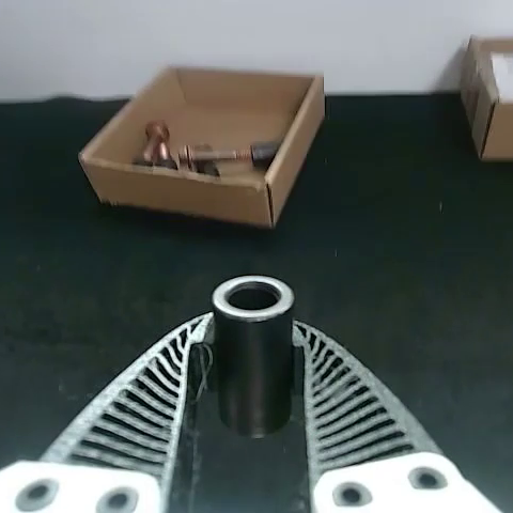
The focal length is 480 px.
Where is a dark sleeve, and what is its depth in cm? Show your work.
Location: (251, 352)
Edges: (253, 275), (253, 437)
Apparent size = 437 − 275 = 162 px
True size ≈ 4.2 cm
Distance = focal length × true size ÷ apparent size = 480 × 4.2 ÷ 162 = 12.4 cm
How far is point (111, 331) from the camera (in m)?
0.300
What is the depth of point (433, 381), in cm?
25.5
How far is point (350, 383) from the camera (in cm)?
10.2
